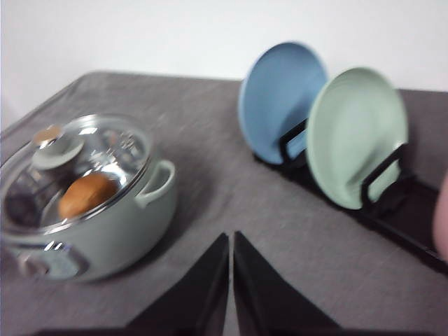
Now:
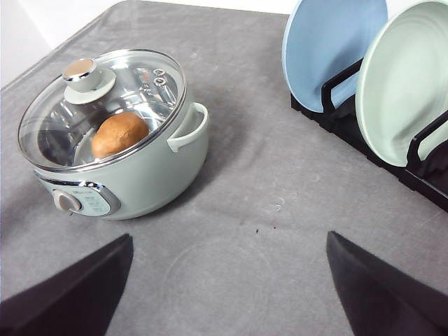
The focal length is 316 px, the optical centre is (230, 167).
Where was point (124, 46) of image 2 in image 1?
[93, 112]
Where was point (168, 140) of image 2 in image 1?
[136, 197]
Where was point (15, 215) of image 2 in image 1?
out of view
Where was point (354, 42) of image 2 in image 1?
[302, 102]
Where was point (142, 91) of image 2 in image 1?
[110, 153]
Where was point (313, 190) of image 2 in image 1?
[280, 237]
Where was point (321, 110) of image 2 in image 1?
[280, 162]
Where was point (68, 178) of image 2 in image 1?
[34, 241]
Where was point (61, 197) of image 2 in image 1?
[25, 262]
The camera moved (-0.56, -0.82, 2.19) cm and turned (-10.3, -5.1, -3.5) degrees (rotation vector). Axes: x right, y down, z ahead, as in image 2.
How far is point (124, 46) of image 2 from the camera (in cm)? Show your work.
Same point in image 1: (93, 112)
Lens distortion: small
With the camera's turn undone = (93, 112) rotated by (10.3, 5.1, 3.5) degrees = (125, 46)
Parallax in x = 125 − 124 = 1 px, too small to triangulate
Estimated depth ≈ 81.5 cm
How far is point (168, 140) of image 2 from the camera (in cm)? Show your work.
Same point in image 1: (136, 197)
Lens distortion: small
With the camera's turn undone = (136, 197) rotated by (10.3, 5.1, 3.5) degrees = (166, 135)
Parallax in y = 135 − 140 = -5 px, too small to triangulate
Estimated depth ≈ 39.5 cm
